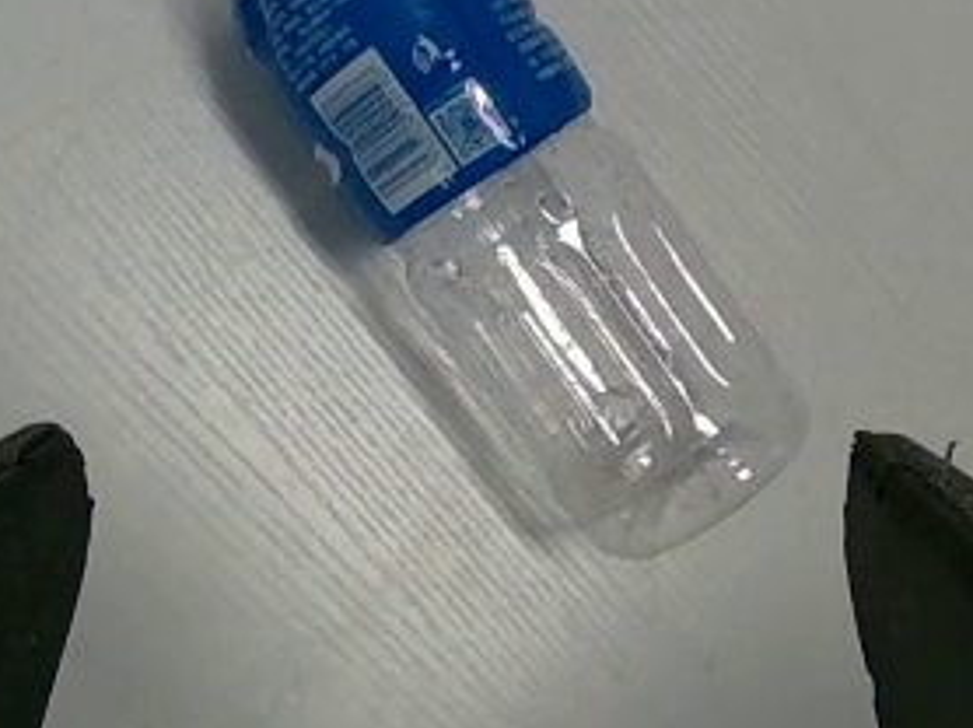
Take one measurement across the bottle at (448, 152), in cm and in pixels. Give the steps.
Physical size ≈ 5.8 cm
Edge pixels: (361, 212), (572, 68)
Size in pixels = sqrt((572 - 361)^2 + (212 - 68)^2) = 255 px
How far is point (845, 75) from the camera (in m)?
0.407
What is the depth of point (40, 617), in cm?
13.6
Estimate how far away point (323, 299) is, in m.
0.348
